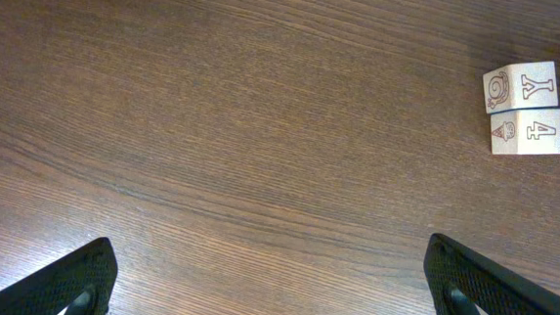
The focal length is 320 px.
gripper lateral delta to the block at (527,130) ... right: 17.2 centimetres
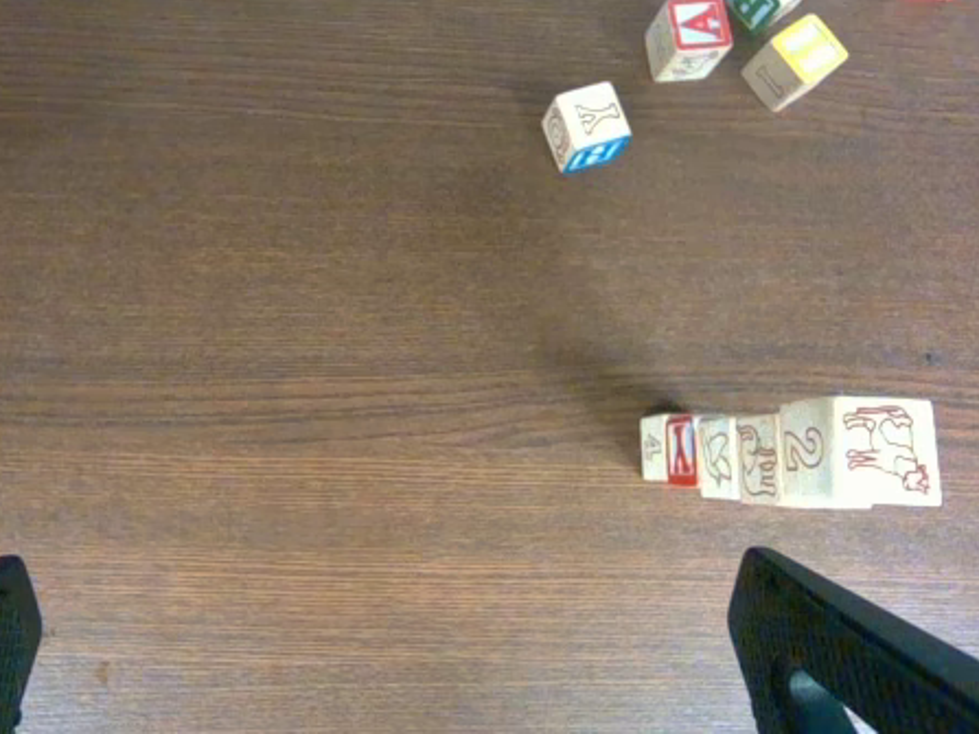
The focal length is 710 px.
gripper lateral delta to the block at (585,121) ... right: 9.7 centimetres
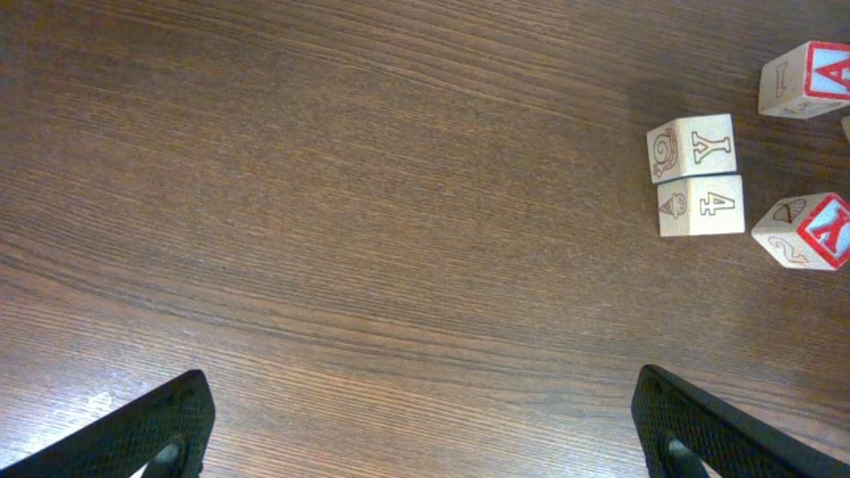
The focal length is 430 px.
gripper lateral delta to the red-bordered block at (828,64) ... right: 21.1 centimetres
